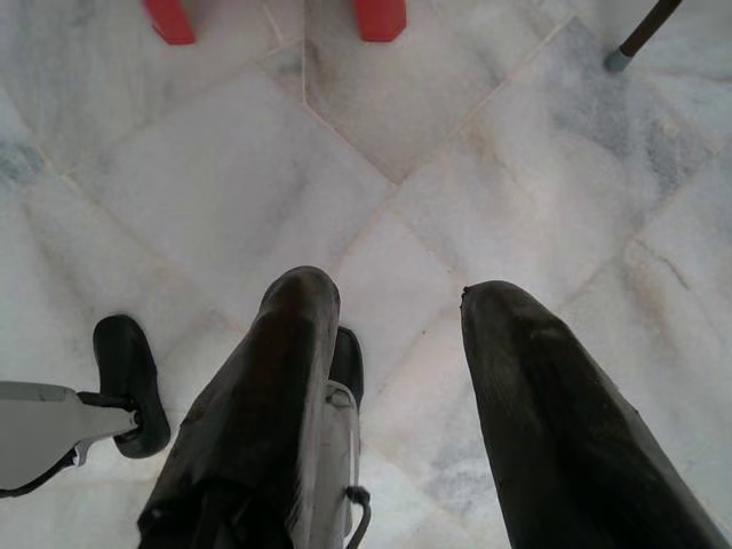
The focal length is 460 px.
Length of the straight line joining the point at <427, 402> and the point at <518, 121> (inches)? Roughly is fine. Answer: 16 inches
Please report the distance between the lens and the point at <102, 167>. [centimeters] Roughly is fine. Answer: 63 centimeters
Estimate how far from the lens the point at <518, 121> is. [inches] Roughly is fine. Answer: 25 inches
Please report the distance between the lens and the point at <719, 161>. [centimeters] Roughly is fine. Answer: 63 centimeters
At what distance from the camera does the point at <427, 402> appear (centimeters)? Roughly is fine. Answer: 63 centimeters
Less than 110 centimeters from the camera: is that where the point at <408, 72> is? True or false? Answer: true
